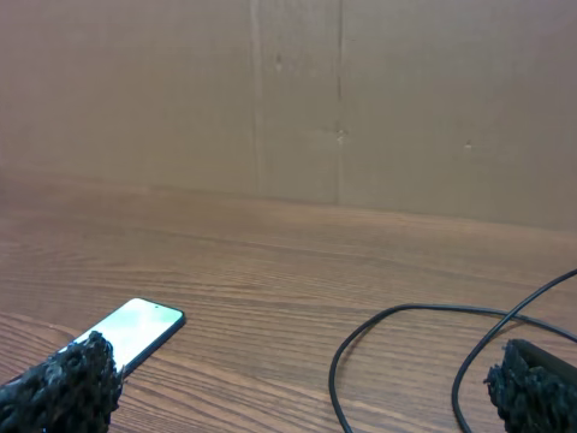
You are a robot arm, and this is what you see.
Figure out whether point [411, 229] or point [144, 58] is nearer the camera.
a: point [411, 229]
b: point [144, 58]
a: point [411, 229]

